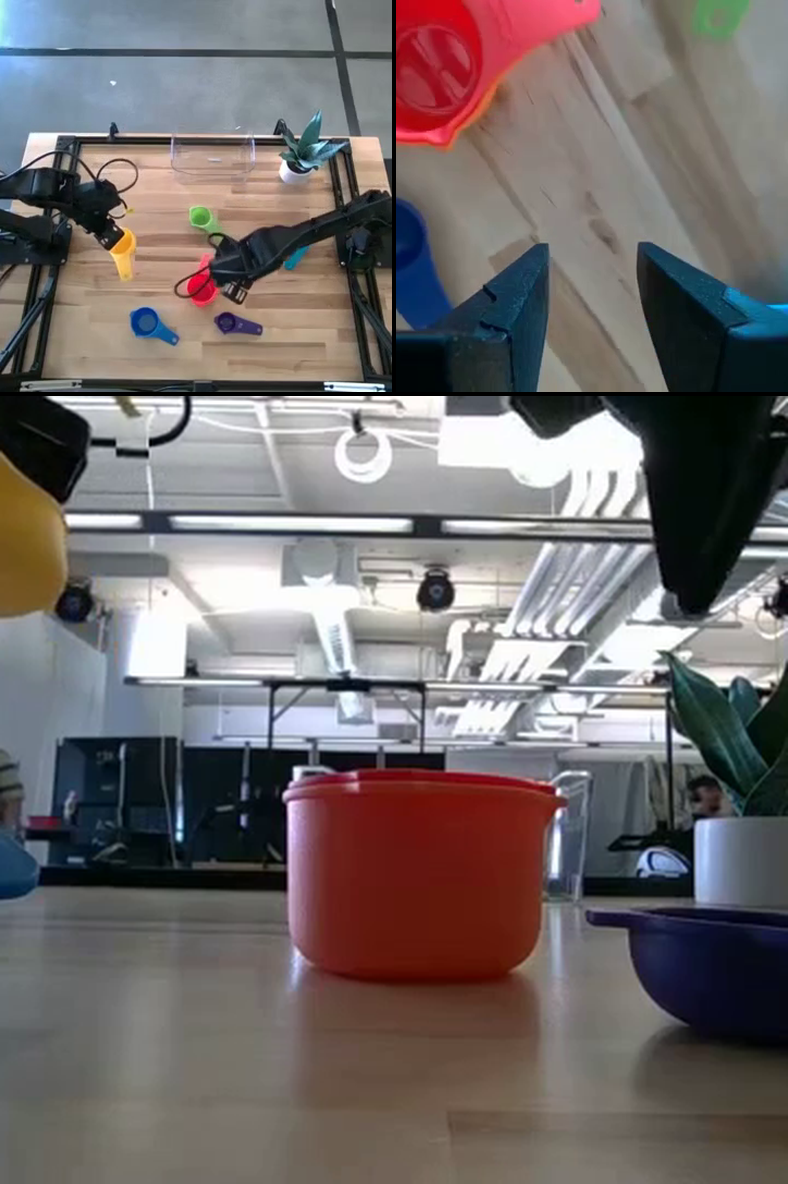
<question>Check the distance from my fingertips to the red cup at (399, 71).
(a) 8.6 cm
(b) 17.8 cm</question>
<answer>(b)</answer>
